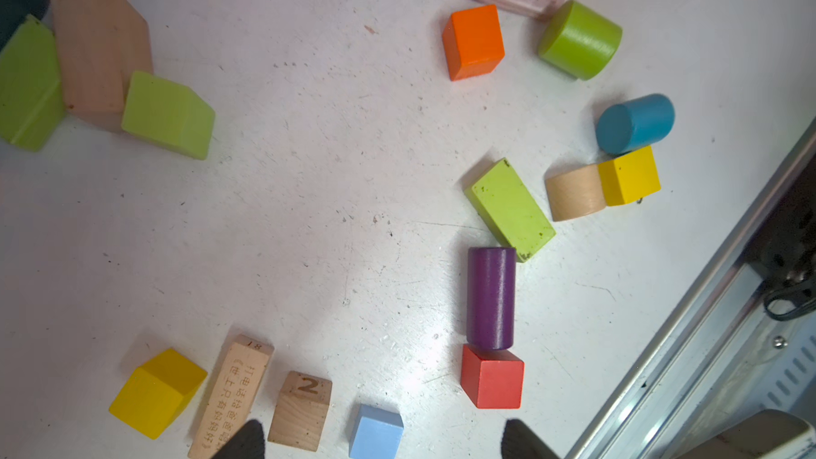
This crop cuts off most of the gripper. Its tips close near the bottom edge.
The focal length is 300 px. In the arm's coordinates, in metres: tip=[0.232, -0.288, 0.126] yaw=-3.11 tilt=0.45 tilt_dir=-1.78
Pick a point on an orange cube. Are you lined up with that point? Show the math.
Orange cube: pixel (473, 31)
Spot straight below the gripper: (364, 340)
Gap right in the picture ~ 0.065 m
Gap up in the picture ~ 0.177 m
Picture right, in the arm's axes = (cos(yaw), sin(yaw)) = (cos(-3.11), sin(-3.11)) = (-1.000, -0.032)
Picture up, in the arm's axes = (-sin(yaw), cos(yaw)) = (0.032, -1.000)
Move = gap right * picture right + gap up * picture up = 0.065 * (-1.000, -0.032) + 0.177 * (0.032, -1.000) = (-0.059, -0.179) m
Target = tip + move = (0.232, -0.288) + (-0.059, -0.179) = (0.173, -0.467) m
Distance to move = sqrt((-0.059)**2 + (-0.179)**2) = 0.188 m
Lined up (within 0.02 m)? 0.188 >= 0.02, so no
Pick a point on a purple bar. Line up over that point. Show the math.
Purple bar: pixel (491, 261)
Spot straight below the gripper: (364, 340)
Gap right in the picture ~ 0.077 m
Gap up in the picture ~ 0.050 m
Picture right, in the arm's axes = (cos(yaw), sin(yaw)) = (cos(-3.11), sin(-3.11)) = (-1.000, -0.032)
Picture up, in the arm's axes = (-sin(yaw), cos(yaw)) = (0.032, -1.000)
Move = gap right * picture right + gap up * picture up = 0.077 * (-1.000, -0.032) + 0.050 * (0.032, -1.000) = (-0.075, -0.052) m
Target = tip + move = (0.232, -0.288) + (-0.075, -0.052) = (0.157, -0.340) m
Distance to move = sqrt((-0.075)**2 + (-0.052)**2) = 0.091 m
Lined up already (within 0.02 m)? 0.091 >= 0.02, so no
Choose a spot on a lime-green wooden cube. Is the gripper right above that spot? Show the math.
Lime-green wooden cube: pixel (168, 116)
Spot straight below the gripper: (364, 340)
Gap right in the picture ~ -0.102 m
Gap up in the picture ~ 0.122 m
Picture right, in the arm's axes = (cos(yaw), sin(yaw)) = (cos(-3.11), sin(-3.11)) = (-1.000, -0.032)
Picture up, in the arm's axes = (-sin(yaw), cos(yaw)) = (0.032, -1.000)
Move = gap right * picture right + gap up * picture up = -0.102 * (-1.000, -0.032) + 0.122 * (0.032, -1.000) = (0.106, -0.119) m
Target = tip + move = (0.232, -0.288) + (0.106, -0.119) = (0.338, -0.407) m
Distance to move = sqrt(0.106**2 + (-0.119)**2) = 0.159 m
Lined up (within 0.02 m)? 0.159 >= 0.02, so no
